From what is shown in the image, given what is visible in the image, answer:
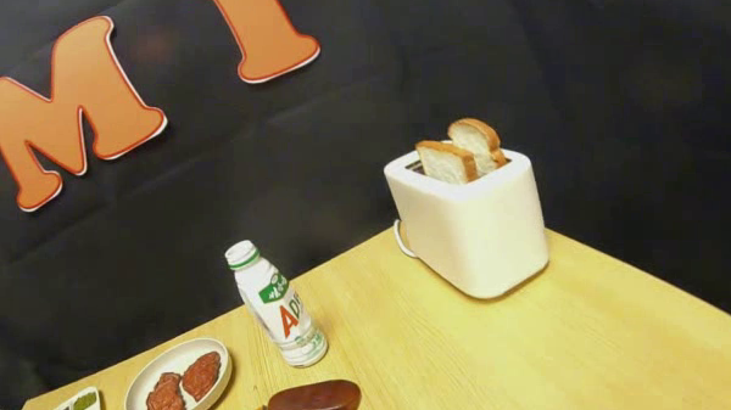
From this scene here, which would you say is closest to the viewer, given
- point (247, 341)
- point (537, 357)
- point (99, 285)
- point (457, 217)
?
point (537, 357)

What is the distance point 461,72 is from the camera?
0.80 metres

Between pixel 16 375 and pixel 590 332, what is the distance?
1.30 metres

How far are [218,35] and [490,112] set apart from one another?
60.4 centimetres

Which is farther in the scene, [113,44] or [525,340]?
[113,44]

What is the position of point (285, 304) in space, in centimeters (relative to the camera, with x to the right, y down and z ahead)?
(-8.8, 12.8, 42.0)

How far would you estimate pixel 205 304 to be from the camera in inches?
29.62

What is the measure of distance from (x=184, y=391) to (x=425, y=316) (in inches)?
14.07

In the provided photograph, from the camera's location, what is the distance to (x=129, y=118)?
60.6cm

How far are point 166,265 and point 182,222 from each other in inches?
4.48

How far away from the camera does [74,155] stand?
580 millimetres

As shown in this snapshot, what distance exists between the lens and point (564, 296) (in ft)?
1.29

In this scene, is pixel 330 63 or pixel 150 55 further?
pixel 330 63

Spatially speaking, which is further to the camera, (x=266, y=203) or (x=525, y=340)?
(x=266, y=203)

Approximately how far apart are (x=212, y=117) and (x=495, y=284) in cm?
57.0

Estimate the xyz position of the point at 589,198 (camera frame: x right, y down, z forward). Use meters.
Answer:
(0.547, -0.029, 0.836)

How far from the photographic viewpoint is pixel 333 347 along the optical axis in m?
0.47

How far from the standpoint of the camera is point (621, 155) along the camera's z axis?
71.3cm

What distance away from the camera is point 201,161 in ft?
2.23

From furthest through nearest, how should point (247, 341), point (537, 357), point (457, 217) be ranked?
point (247, 341), point (457, 217), point (537, 357)

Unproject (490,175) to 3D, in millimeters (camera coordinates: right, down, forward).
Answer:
(131, -36, 392)

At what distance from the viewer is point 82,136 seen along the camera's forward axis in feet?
1.89

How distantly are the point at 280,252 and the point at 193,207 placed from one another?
208 millimetres
